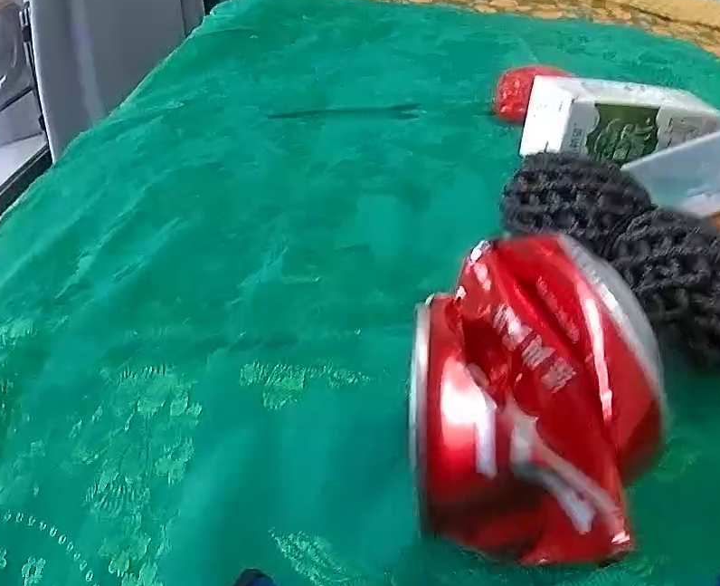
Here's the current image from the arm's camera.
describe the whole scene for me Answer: a surface covered in a shiny green patterned cloth stretches away from the camera, with most of the objects gathered on the right. a dented red can is closest, with a dark chunky knit item and a white box behind it. there's some grey material off to the upper left.
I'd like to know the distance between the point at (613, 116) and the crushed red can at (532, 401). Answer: 21.6 cm
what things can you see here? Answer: a crushed red can, a dark knitted item, a white box with a green panel, something red behind it and a pale translucent item, all on a green cloth.
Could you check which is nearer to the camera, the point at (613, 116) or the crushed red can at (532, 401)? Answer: The crushed red can
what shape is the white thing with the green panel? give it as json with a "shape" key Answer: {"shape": "rectangular box"}
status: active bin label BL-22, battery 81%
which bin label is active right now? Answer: bin label BL-22
